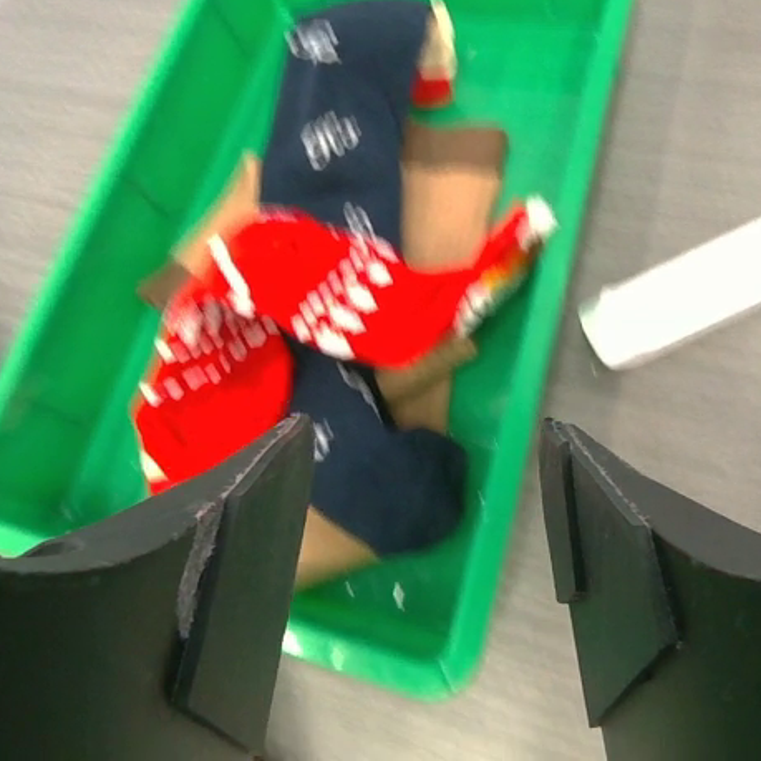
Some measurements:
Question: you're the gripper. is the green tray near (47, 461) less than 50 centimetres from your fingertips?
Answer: Yep

